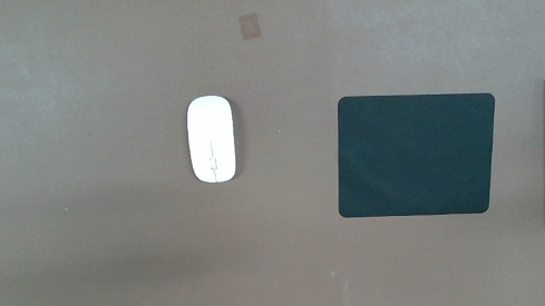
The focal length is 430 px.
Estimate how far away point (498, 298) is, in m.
0.616
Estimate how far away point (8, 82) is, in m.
0.555
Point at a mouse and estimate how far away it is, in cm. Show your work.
Position in the image: (212, 139)
Opposite edges: (208, 95), (214, 182)
Size in the image = √((214 − 208)² + (182 − 95)²) = 87 px
Real size ≈ 11.4 cm
Depth = focal length × real size ÷ size in the image = 430 × 11.4 ÷ 87 = 56.3 cm
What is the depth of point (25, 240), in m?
0.595
